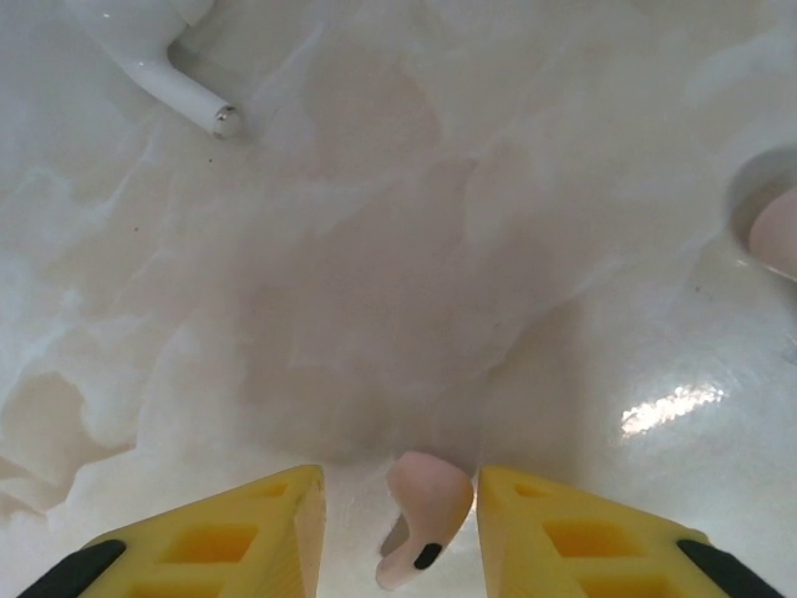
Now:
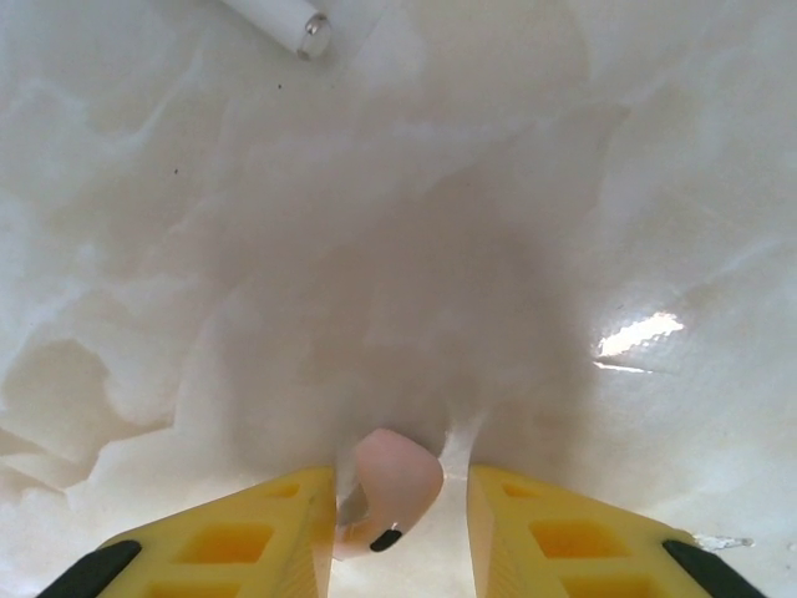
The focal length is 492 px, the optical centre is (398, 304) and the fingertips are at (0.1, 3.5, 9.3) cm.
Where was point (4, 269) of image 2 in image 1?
[5, 314]
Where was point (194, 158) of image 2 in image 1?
[150, 218]
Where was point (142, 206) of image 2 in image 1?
[111, 258]
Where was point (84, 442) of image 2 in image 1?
[62, 466]
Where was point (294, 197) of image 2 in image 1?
[224, 245]
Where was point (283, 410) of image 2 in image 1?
[225, 430]
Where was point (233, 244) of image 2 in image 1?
[179, 286]
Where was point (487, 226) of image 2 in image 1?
[376, 260]
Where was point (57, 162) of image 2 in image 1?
[50, 227]
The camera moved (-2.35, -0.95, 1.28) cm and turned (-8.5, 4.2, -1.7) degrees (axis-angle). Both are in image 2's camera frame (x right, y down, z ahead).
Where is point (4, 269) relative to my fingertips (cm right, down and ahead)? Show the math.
Match in image 1: (5, 314)
Lens distortion: small
With the camera's turn undone = (5, 314) rotated by (8.5, -4.2, 1.7) degrees = (-61, 226)
Disparity in x = -61 - 4 = -65 px
Pixels from centre = -61 - 398 = -459 px
Depth = (focal length × move right - pixels from centre × move ahead) / disparity = (492 × (-2.35) - (-459) × 1.28) / (-65) = (-1156.2 - (-587.52)) / (-65) = -568.68 / (-65) = 8.7 cm
Right of the camera ≈ -7.1 cm
Down from the camera ≈ -0.6 cm
From the fingertips = (right, down, depth) - fingertips = (-7.1, -0.6, 8.7) - (0.1, 3.5, 9.3) = (-7.2, -4.1, -0.6) cm
Would closing now pinch that exact spot? no
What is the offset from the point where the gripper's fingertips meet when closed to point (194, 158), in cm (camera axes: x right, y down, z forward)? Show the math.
Match in image 1: (150, 218)
Lens distortion: small
With the camera's turn undone = (150, 218) rotated by (8.5, -4.2, 1.7) degrees = (96, 126)
Disparity in x = 96 - 194 = -98 px
Pixels from centre = 96 - 398 = -302 px
Depth = (focal length × move right - pixels from centre × move ahead) / disparity = (492 × (-2.35) - (-302) × 1.28) / (-98) = (-1156.2 - (-386.56)) / (-98) = -769.64 / (-98) = 7.9 cm
Right of the camera = (x - centre x) × depth / focal length = (194 - 398) × 7.9 / 492 = -3.3 cm
Down from the camera = (y - centre y) × depth / focal length = (158 - 304) × 7.9 / 492 = -2.3 cm
From the fingertips = (right, down, depth) - fingertips = (-3.3, -2.3, 7.9) - (0.1, 3.5, 9.3) = (-3.4, -5.8, -1.4) cm
Would closing now pinch that exact spot? no
